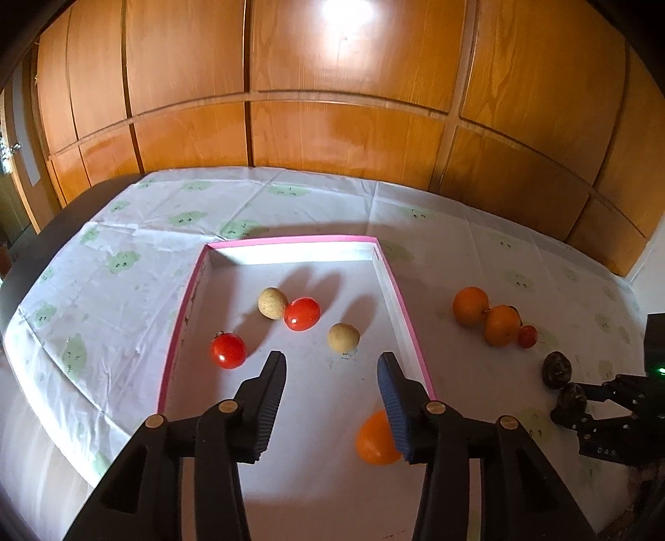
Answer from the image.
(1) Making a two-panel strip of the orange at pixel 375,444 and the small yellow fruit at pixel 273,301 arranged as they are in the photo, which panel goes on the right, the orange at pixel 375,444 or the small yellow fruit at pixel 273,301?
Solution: the orange
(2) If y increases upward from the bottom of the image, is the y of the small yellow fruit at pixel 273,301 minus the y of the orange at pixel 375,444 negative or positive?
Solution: positive
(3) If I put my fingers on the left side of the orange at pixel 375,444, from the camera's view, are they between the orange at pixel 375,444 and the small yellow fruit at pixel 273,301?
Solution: yes
